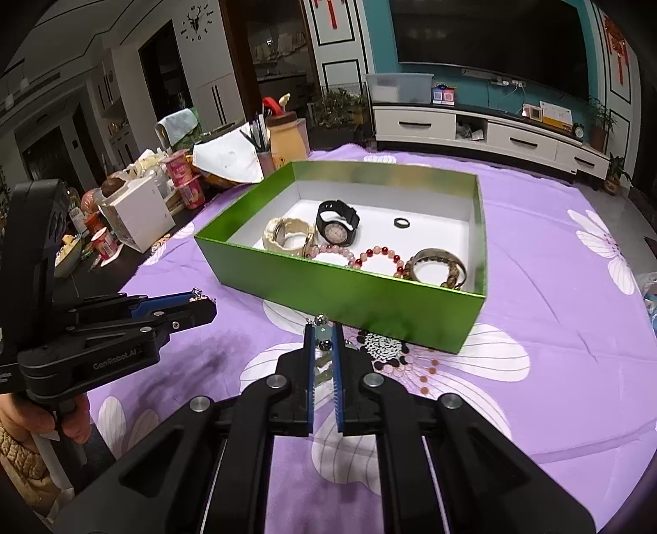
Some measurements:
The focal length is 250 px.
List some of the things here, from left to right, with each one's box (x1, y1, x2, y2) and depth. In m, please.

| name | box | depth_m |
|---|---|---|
| white box | [99, 179, 175, 253] | 0.372 |
| green box | [196, 161, 486, 353] | 0.162 |
| beige wristwatch | [262, 218, 315, 257] | 0.293 |
| black wristwatch | [316, 200, 360, 246] | 0.295 |
| clear plastic bin | [366, 73, 433, 104] | 1.394 |
| white box | [370, 85, 400, 103] | 1.459 |
| brown bangle | [402, 249, 467, 290] | 0.244 |

